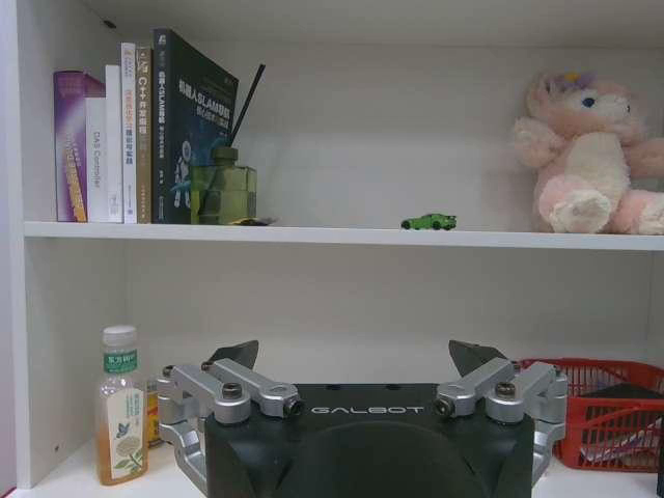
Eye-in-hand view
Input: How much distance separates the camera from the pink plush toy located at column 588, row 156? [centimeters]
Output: 60.7 centimeters
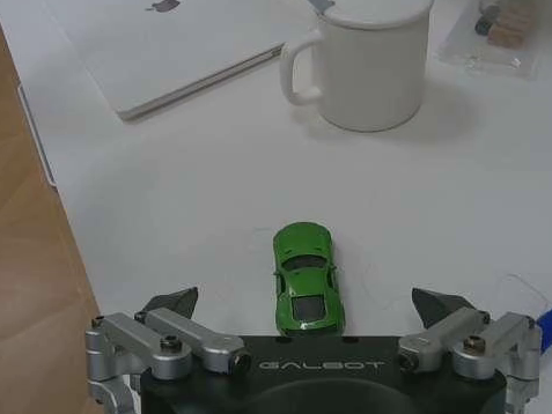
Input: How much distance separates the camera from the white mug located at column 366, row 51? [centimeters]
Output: 31.3 centimeters
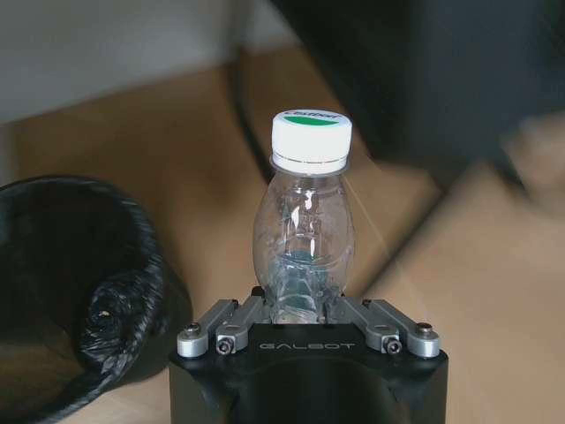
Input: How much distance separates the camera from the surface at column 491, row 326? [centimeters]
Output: 66.5 centimeters
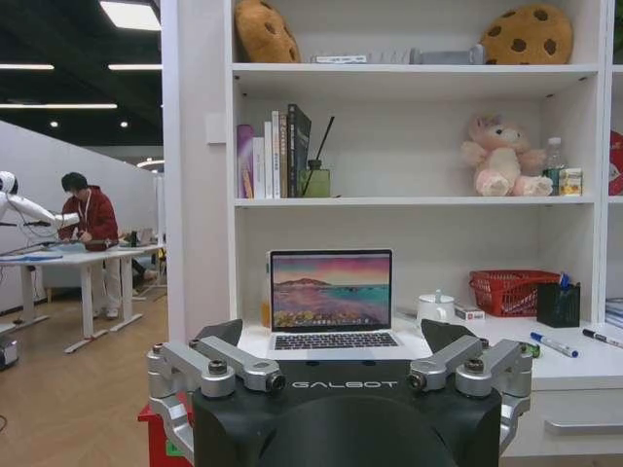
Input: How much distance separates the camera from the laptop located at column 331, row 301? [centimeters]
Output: 95.0 centimeters
